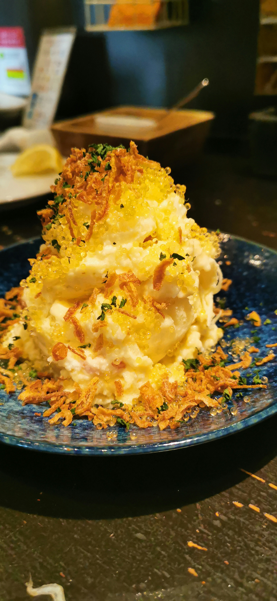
Can you tell me which is farther away, the paper sign at column 48, row 77 or the lemon wedge?
A) the lemon wedge B) the paper sign
Answer: B
